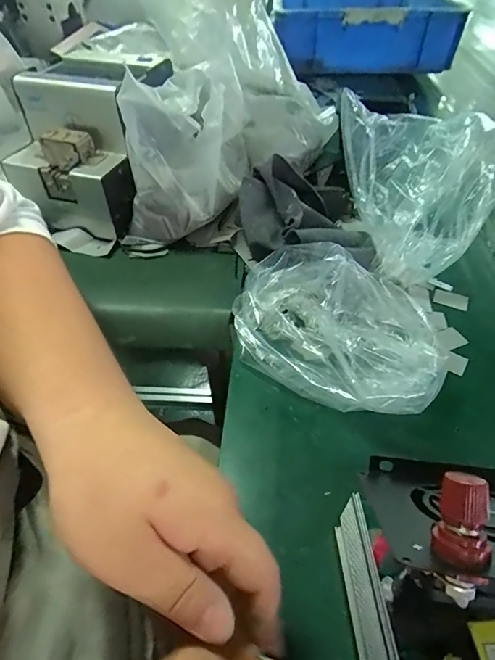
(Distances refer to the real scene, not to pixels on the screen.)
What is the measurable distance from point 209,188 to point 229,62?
16.1 centimetres

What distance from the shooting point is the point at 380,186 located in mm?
452

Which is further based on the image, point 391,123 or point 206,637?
point 391,123

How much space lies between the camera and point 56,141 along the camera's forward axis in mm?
431

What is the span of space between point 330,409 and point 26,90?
457 mm

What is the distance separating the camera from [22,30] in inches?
23.38

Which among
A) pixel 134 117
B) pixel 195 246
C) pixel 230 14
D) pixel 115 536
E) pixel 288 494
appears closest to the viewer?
pixel 115 536

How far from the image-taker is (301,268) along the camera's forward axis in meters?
0.39

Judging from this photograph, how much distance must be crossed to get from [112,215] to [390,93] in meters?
0.76

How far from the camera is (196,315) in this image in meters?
0.41

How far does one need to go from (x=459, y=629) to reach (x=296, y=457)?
0.434 ft

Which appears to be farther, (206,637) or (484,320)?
(484,320)

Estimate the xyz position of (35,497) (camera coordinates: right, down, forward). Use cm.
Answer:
(-14.5, 11.4, 28.4)

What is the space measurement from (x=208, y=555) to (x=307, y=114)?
565 mm

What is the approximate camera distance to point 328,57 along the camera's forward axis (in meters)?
0.97

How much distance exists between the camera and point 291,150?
54.4cm

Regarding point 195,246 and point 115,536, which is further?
point 195,246

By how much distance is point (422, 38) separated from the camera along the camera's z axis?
0.97m

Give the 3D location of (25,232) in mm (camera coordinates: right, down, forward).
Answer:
(-162, -71, 302)

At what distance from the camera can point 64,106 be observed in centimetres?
44.7

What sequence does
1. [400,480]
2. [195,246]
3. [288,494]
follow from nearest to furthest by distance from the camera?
1. [400,480]
2. [288,494]
3. [195,246]

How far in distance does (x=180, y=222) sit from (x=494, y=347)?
0.34 meters

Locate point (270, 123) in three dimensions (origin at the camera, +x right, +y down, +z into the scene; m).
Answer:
(0.031, -0.274, 0.544)
